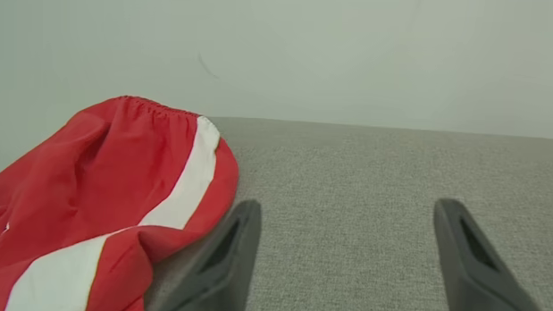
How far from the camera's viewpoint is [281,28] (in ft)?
2.06

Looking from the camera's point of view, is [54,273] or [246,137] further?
[246,137]

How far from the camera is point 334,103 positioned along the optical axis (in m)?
0.65

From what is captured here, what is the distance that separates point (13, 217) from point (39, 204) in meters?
0.02

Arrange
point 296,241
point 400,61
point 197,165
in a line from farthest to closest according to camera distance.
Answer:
1. point 400,61
2. point 197,165
3. point 296,241

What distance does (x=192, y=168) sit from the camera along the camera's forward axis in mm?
356

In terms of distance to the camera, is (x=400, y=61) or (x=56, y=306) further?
(x=400, y=61)

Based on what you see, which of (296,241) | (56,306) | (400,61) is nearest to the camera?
(56,306)

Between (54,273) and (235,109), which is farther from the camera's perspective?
(235,109)

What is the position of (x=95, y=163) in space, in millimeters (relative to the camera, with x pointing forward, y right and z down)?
(334, -129, 6)

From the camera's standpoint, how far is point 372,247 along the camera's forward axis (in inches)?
10.80

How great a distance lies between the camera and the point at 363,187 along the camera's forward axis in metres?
0.34

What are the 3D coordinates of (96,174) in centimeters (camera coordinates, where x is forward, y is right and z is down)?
(32.9, -12.6, 1.4)

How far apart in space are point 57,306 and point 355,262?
15.6 cm

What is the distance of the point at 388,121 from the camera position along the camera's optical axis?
64.2 centimetres

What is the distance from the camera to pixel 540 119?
1.946 ft

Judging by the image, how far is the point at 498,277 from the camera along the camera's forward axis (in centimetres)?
7.2

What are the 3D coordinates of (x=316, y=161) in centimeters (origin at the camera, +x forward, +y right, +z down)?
(38.9, 3.6, 0.5)

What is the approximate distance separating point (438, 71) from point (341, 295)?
1.480 ft

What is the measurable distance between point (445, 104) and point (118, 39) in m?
0.49

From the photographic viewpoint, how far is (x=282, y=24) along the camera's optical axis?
2.049 feet

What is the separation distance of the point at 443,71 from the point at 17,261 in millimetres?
541

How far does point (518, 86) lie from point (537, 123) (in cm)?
6.7
